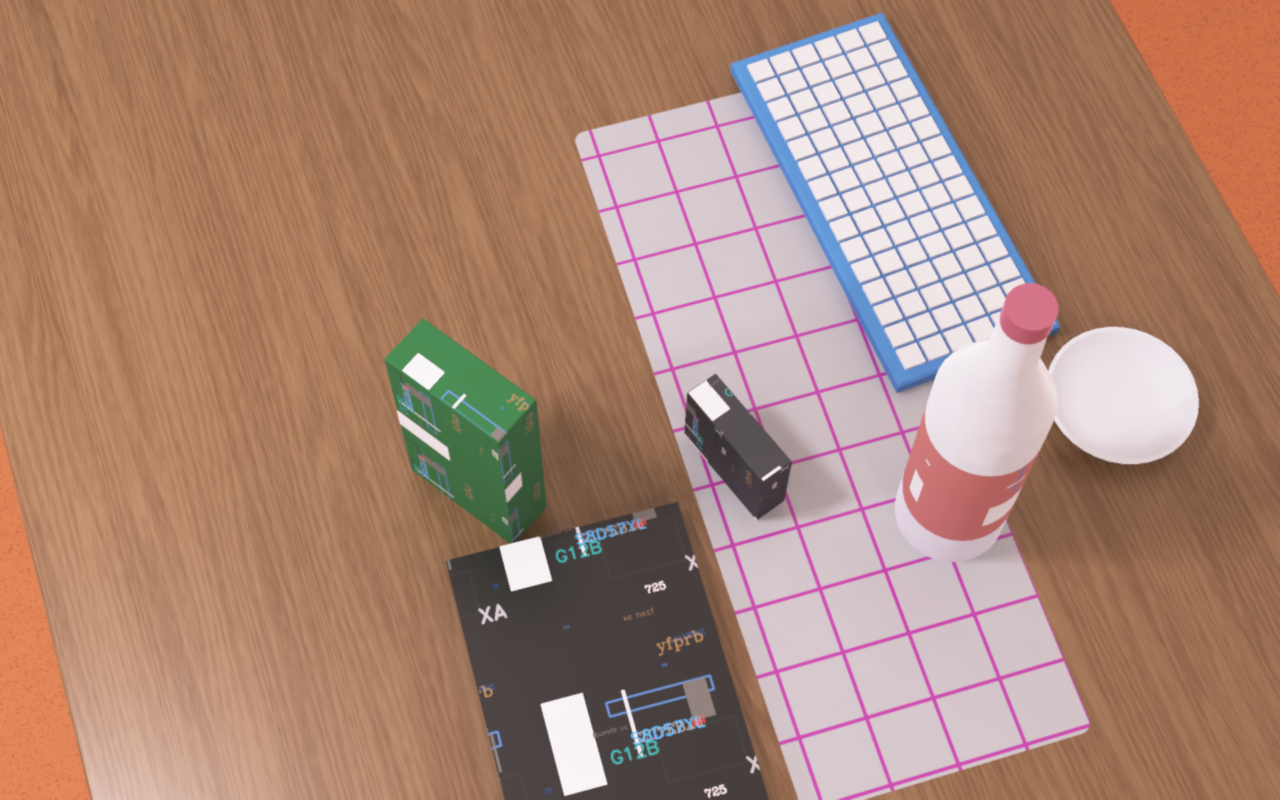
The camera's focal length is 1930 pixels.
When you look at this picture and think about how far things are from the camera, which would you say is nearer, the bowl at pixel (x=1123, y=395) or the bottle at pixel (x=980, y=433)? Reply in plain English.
Weighing the bowl at pixel (x=1123, y=395) against the bottle at pixel (x=980, y=433) for camera distance, the nearer is the bottle.
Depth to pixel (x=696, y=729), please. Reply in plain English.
The distance between the lens and pixel (x=696, y=729) is 1.26 m.
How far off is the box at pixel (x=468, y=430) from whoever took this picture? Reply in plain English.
Seen from the camera, the box at pixel (x=468, y=430) lies at a depth of 1.20 m.
